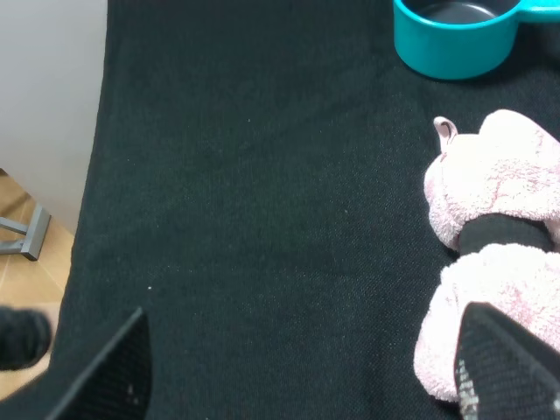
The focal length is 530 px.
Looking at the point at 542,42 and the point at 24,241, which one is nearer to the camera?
the point at 542,42

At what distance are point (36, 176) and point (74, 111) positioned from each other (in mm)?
176

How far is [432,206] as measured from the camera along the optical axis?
370 millimetres

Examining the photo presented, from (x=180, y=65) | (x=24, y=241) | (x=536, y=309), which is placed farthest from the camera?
(x=24, y=241)

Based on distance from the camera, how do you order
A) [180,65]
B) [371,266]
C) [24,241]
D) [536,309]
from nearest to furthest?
[536,309], [371,266], [180,65], [24,241]

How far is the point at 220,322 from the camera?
376 millimetres

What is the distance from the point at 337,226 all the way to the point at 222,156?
122 millimetres

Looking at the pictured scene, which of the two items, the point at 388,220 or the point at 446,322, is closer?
the point at 446,322

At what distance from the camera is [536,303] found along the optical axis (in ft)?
0.899

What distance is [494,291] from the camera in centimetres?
28.1

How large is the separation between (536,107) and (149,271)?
33.3 centimetres

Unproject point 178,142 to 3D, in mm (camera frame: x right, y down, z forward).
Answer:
(-90, -58, 472)

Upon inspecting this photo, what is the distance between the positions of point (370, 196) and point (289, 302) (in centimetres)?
10.5

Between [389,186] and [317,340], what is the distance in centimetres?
13.4

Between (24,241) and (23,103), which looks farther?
(24,241)

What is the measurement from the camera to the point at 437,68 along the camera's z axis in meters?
0.450

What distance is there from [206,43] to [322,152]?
0.615 ft

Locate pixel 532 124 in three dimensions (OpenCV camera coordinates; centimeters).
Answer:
(15.9, -5.2, 33.7)

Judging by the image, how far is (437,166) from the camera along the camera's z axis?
0.372 meters

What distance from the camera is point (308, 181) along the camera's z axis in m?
0.429

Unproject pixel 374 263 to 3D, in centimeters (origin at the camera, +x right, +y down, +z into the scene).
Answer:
(6.8, 4.0, 38.2)

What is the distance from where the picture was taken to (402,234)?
1.282 ft

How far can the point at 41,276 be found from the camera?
1218 millimetres
